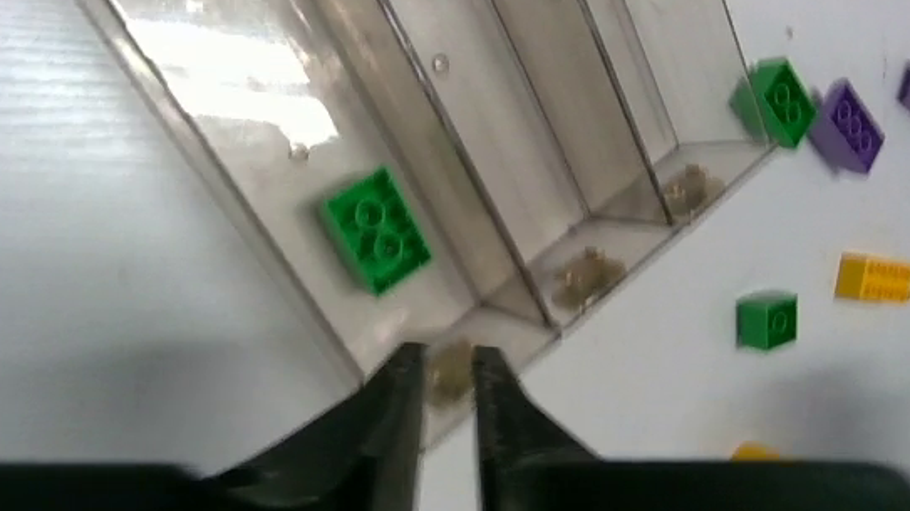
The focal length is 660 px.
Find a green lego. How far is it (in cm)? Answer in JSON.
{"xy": [773, 94], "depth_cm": 38.9}
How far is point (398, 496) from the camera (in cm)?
9.9
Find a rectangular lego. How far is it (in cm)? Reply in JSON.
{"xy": [870, 278], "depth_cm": 47.0}
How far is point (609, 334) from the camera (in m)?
0.380
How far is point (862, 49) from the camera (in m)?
0.457
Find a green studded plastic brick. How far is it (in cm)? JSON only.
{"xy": [371, 225], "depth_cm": 27.5}
